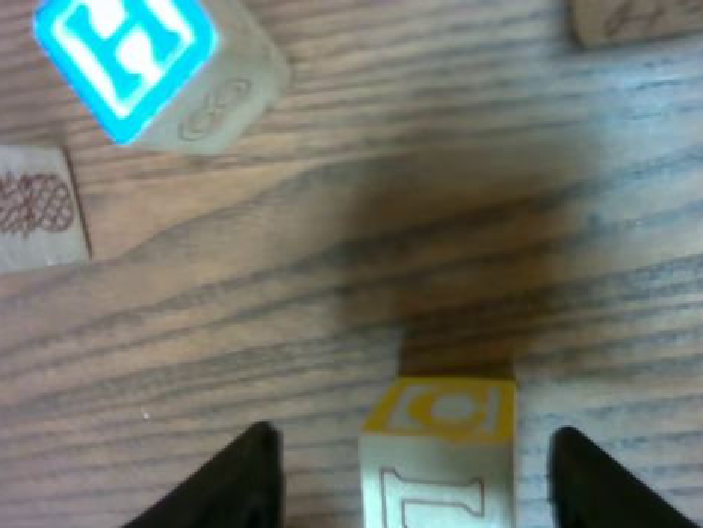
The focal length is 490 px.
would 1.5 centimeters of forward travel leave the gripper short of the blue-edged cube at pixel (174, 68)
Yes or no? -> yes
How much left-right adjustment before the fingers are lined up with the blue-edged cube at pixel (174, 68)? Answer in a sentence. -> The horizontal offset in the image from the tool tip to the blue-edged cube at pixel (174, 68) is 4.7 centimeters left.
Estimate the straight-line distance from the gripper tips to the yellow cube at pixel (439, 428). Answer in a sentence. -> Measured at the fingertips, my distance to the yellow cube at pixel (439, 428) is 0.5 centimeters.
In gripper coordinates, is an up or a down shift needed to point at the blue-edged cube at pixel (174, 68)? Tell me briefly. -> It's up.
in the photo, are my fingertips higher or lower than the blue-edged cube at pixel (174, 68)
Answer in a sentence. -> In the photo, the fingertips appear lower than the blue-edged cube at pixel (174, 68).
